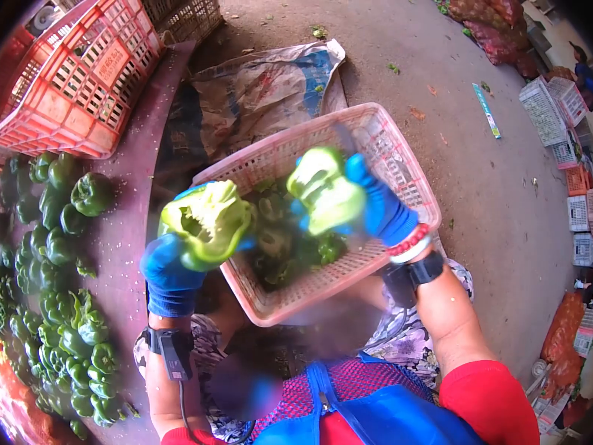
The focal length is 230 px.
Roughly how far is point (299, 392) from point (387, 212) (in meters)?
0.257

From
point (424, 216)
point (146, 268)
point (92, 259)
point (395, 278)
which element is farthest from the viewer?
point (424, 216)

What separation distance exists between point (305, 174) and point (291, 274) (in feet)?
1.509

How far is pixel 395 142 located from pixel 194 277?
0.535m

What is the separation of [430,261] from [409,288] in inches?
1.96

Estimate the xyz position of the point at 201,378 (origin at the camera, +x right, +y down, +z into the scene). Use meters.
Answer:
(-0.153, 0.247, 0.281)

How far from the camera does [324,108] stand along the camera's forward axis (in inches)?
30.24

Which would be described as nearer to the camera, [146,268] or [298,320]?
[146,268]

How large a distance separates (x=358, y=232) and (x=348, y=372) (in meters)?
0.194

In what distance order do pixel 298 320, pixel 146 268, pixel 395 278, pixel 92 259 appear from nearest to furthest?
1. pixel 146 268
2. pixel 395 278
3. pixel 92 259
4. pixel 298 320

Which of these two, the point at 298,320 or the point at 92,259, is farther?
the point at 298,320

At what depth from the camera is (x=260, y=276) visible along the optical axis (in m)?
0.673

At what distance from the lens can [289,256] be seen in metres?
0.685

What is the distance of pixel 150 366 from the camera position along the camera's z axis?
0.222 m

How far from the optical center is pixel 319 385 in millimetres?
238

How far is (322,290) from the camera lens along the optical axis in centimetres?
46.8

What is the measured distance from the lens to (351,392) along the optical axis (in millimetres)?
210

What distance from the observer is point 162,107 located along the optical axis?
0.386 metres

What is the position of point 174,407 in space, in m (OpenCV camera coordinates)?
(-0.167, 0.247, 0.198)

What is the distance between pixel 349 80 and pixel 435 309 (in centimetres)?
91.1

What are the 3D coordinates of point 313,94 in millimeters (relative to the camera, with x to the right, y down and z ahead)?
(65, -492, 779)

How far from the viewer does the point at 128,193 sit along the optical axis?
1.208ft
